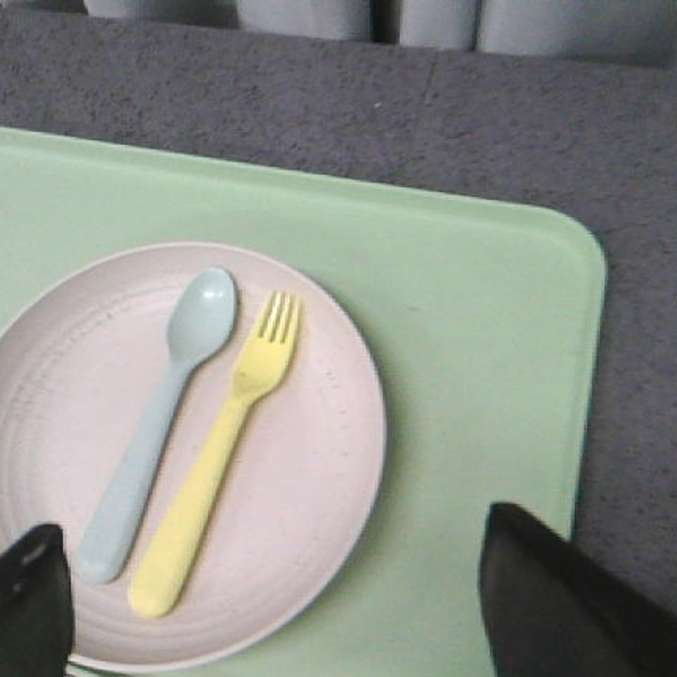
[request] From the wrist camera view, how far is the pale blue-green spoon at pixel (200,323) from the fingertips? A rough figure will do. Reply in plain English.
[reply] Right now, the pale blue-green spoon is 28 cm from the gripper tips.
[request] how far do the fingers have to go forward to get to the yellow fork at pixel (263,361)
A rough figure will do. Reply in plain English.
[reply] Along the tool axis, the yellow fork sits beyond the tool tip by 26 cm.
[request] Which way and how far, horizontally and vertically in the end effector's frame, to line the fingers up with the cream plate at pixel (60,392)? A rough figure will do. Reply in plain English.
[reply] To center the cream plate at pixel (60,392) on the tool axis, the gripper moves 11 cm left and 8 cm down.
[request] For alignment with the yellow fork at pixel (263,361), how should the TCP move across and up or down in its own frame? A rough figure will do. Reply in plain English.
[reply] The sideways and vertical offset from the gripper's axis to the yellow fork at pixel (263,361) is 1 cm left and 6 cm down.
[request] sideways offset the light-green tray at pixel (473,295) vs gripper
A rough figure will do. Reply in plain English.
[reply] Lining my fingers up with the light-green tray takes a sideways move of 10 cm right.
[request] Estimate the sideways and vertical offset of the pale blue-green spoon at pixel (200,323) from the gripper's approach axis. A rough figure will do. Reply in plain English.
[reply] To center the pale blue-green spoon at pixel (200,323) on the tool axis, the gripper moves 4 cm left and 5 cm down.
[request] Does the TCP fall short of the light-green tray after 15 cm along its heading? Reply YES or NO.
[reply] YES
